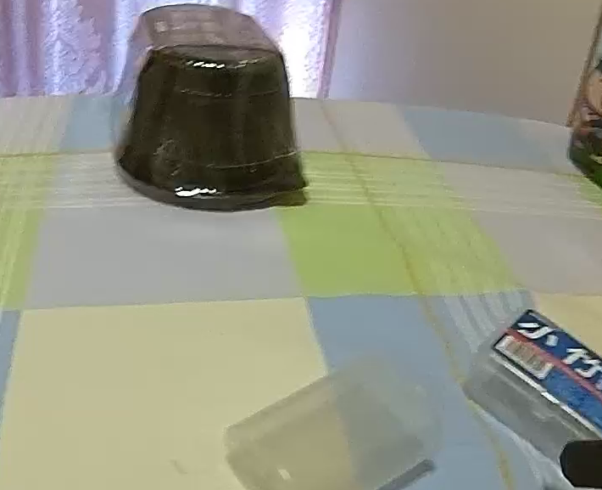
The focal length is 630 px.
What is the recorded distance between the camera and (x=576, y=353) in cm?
28.8

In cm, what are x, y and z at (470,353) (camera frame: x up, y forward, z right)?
(-5.4, 32.1, 9.0)

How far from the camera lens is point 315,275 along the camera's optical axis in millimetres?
352

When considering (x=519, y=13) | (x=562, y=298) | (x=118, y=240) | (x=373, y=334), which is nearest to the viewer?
(x=373, y=334)

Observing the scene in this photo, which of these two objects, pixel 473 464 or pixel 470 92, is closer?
pixel 473 464

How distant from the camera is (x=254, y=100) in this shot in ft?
1.264

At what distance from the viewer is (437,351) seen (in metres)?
0.318

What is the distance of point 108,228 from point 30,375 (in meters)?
0.122

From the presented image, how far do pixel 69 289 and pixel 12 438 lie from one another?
0.099 meters

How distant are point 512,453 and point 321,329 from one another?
0.112 m

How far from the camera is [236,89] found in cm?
37.7

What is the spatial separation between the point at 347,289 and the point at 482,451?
0.390 ft

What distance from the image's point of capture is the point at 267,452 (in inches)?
9.71

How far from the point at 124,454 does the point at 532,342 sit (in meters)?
0.194

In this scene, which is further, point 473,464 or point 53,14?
point 53,14

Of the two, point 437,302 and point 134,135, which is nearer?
point 437,302

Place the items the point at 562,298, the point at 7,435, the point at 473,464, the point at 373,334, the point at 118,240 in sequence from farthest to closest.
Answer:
the point at 562,298
the point at 118,240
the point at 373,334
the point at 473,464
the point at 7,435

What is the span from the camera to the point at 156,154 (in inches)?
15.15

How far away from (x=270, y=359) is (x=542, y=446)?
136mm

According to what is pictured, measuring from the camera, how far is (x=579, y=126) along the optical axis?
1.860 ft

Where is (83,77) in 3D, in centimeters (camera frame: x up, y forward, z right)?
(38.4, 131.4, -46.5)

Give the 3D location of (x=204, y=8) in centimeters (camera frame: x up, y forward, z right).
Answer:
(18.6, 46.7, -6.8)

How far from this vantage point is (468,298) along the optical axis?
0.362 metres
